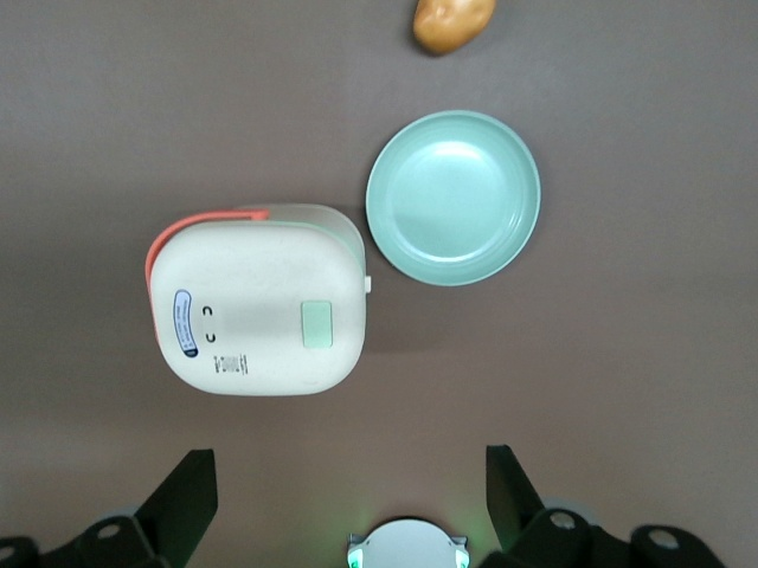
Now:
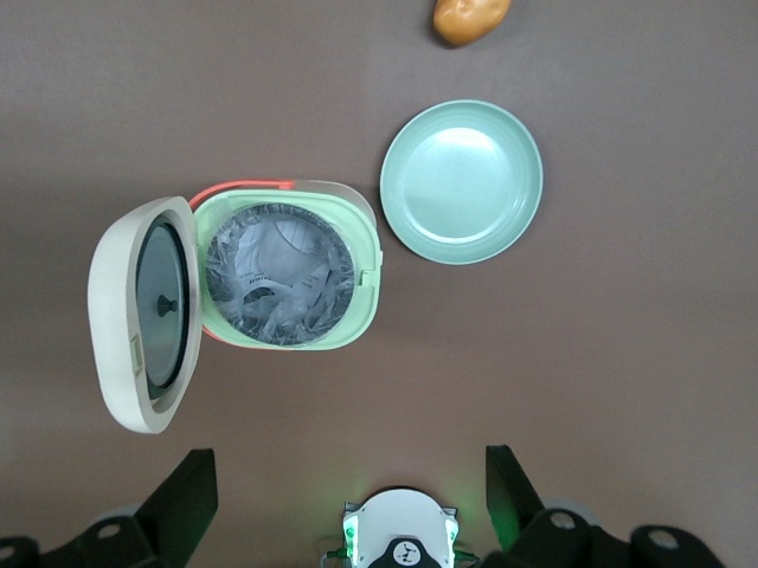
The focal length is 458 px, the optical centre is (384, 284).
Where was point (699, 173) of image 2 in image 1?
[710, 175]
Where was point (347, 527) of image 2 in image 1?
[352, 561]
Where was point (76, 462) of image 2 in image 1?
[68, 503]
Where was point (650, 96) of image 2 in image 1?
[653, 96]
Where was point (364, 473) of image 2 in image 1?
[367, 504]
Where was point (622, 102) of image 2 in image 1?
[622, 104]
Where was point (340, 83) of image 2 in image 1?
[319, 100]
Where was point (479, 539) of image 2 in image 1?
hidden
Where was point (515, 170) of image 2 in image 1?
[511, 183]
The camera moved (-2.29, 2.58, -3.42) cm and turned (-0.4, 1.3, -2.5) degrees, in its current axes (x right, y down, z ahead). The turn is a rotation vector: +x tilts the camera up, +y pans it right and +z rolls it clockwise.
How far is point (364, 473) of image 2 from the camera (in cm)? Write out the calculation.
Same point in image 1: (367, 504)
Lens distortion: small
Corrected for the turn = (367, 504) rotated by (0.4, -1.3, 2.5) degrees = (347, 499)
Disparity in y = 499 - 473 = 26 px
Pixels from centre = 499 - 284 = 215 px
Depth = (focal length · move down - pixels from centre · move ahead) / disparity = (458 · 2.58 - 215 · (-3.42)) / 26 = (1181.64 - (-735.3)) / 26 = 1916.94 / 26 = 73.7 cm
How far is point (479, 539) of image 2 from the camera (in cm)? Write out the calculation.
Same point in image 1: hidden, so can't triangulate
Estimated depth ≈ 78.0 cm
